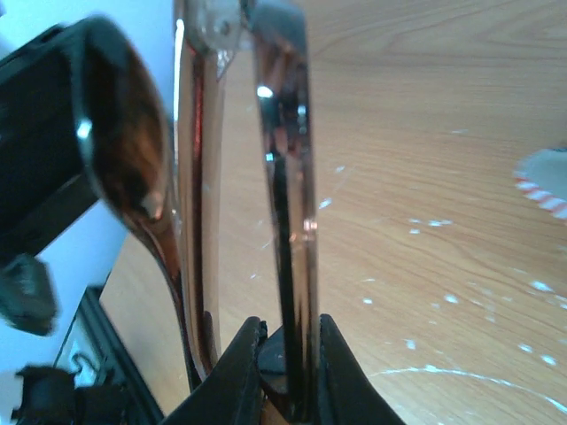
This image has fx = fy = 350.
Give an estimate of the distance between the surface at [442, 17] and the surface at [347, 326]. No need to be exact. Reply in plain English. Taking depth into account, the surface at [442, 17] and the surface at [347, 326] are 12 inches apart.
What distance separates the surface at [74, 363] from the surface at [541, 369]? No need to be exact. Reply in plain English. In the real scene, the surface at [74, 363] and the surface at [541, 369] are separated by 29 inches, point to point.
I want to know how far the surface at [541, 369] is from the camera. No need to be exact. Reply in plain English. From the viewpoint of this photo, the surface at [541, 369] is 8 inches away.
I want the one farther from the camera, the surface at [74, 363] or the surface at [496, 275]. Reply in plain English. Ranking the surface at [74, 363] and the surface at [496, 275] by depth, the farther comes out as the surface at [74, 363].
Which is the more distant of the surface at [234, 79] and the surface at [491, 202]? Reply in plain English. When the surface at [234, 79] and the surface at [491, 202] are compared by camera distance, the farther is the surface at [234, 79].
